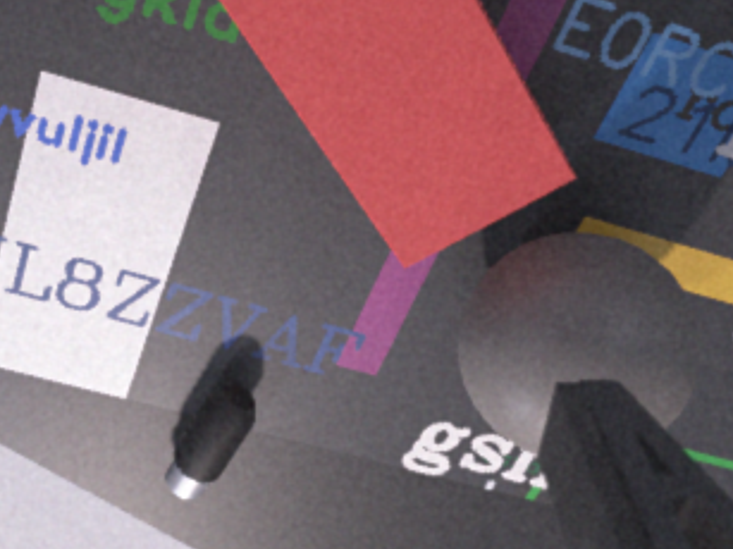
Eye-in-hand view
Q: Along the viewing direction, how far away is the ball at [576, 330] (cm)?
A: About 31.6 cm
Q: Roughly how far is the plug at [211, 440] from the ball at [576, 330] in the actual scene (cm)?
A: About 13.5 cm
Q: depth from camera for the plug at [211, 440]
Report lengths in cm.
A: About 37.9 cm
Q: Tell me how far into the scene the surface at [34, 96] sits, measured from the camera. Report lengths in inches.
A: About 12.7 in
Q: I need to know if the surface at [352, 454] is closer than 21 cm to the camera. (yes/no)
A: No
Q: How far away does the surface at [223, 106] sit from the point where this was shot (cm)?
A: About 33.2 cm
